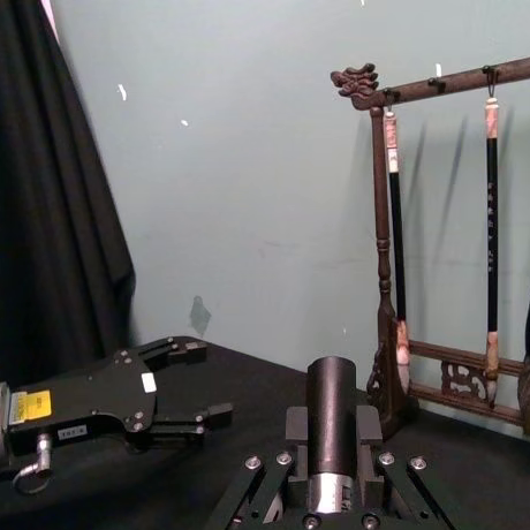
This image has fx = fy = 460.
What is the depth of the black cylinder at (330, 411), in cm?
16.0
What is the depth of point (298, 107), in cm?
54.2
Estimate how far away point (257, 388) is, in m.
0.598
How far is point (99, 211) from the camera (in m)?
0.887
